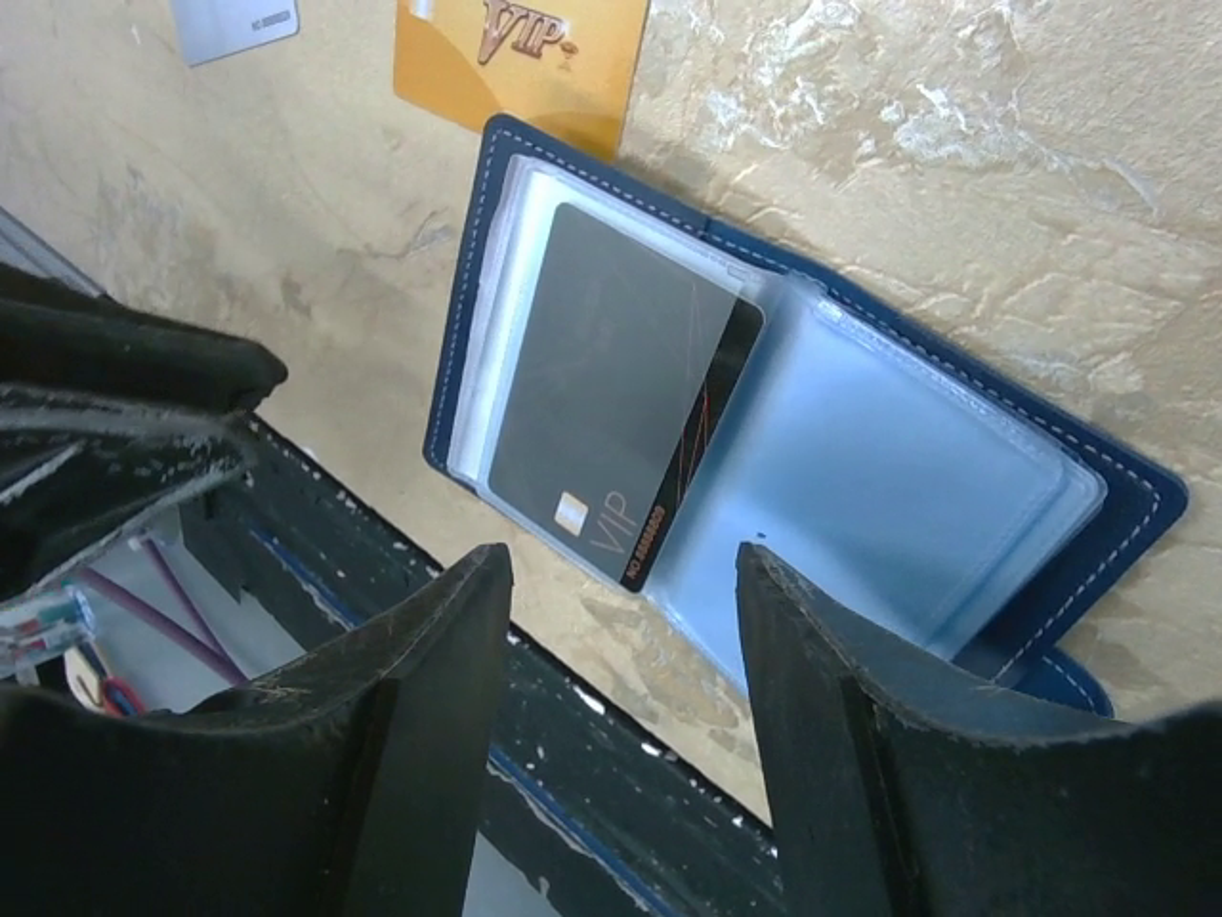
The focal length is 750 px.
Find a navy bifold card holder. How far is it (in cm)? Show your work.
Location: (669, 390)
Opposite edges: (455, 281), (1057, 640)
Apparent size = sqrt((1057 - 455)^2 + (640 - 281)^2) = 701 px
Real size ≈ 15.5 cm
Distance = focal length * real size / apparent size = 750 * 15.5 / 701 = 16.6 cm
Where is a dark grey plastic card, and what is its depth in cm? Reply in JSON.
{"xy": [625, 325], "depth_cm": 16.5}
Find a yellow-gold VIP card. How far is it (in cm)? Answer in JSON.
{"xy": [548, 62], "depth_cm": 17.8}
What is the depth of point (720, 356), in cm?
15.6
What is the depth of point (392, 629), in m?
0.10
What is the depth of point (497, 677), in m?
0.14
